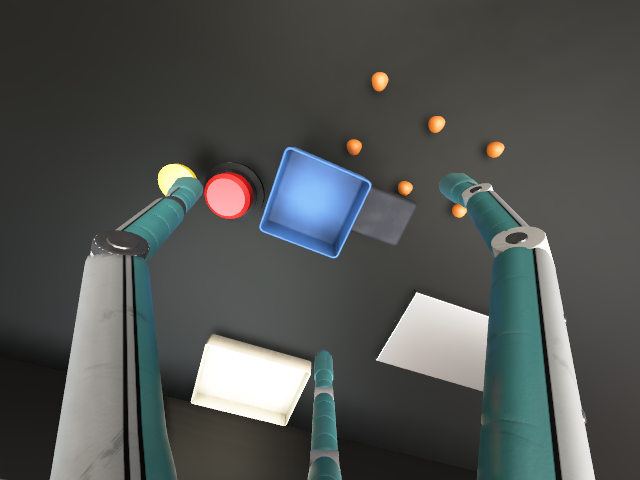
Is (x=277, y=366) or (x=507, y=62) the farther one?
(x=277, y=366)

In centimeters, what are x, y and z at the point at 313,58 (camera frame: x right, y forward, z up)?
(-0.9, 33.6, 24.9)

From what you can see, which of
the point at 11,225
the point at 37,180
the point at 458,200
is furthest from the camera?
the point at 11,225

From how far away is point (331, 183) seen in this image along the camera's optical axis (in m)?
0.364

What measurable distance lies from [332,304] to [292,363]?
15.6 centimetres

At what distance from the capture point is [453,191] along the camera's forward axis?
0.139 m

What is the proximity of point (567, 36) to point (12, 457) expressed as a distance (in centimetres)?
106.0

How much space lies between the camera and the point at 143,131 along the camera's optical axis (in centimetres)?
37.0

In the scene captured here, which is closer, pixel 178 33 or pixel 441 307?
pixel 178 33

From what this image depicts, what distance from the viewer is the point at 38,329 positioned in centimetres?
50.5

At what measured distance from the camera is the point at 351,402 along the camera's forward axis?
1.897 ft

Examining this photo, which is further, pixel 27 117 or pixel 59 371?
pixel 59 371

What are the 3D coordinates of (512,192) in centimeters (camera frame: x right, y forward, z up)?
(31.5, 40.0, 7.8)

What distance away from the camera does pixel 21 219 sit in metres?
0.420

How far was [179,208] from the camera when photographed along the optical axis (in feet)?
0.387

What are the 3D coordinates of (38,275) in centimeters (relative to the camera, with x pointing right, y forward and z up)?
(-52.8, 45.9, -6.7)

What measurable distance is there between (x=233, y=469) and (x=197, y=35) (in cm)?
75.8

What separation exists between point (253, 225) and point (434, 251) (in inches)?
12.73

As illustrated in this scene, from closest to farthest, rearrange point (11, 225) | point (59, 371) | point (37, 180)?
1. point (37, 180)
2. point (11, 225)
3. point (59, 371)

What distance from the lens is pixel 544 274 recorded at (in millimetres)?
64

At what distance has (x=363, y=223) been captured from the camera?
0.389 metres

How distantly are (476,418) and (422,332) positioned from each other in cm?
32.7

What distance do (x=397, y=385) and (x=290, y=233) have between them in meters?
0.448
